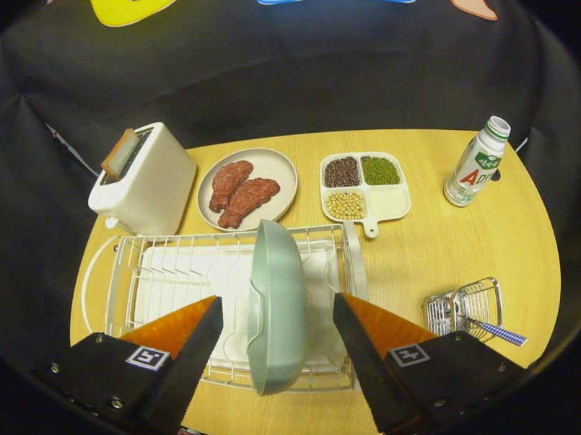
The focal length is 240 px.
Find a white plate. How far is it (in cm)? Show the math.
Location: (273, 167)
Edge pixels: (198, 209), (295, 170)
Apparent span = √((295 − 198)² + (209 − 170)²) = 105 px
True span ≈ 20.8 cm
Distance from the camera = focal length × true span / apparent span = 240 × 20.8 / 105 = 47.5 cm
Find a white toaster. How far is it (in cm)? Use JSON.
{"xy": [138, 201], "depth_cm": 33.0}
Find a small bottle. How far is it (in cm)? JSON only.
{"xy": [481, 156], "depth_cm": 23.8}
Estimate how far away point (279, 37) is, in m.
0.374
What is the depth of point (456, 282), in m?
0.277
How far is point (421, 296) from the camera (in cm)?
28.3
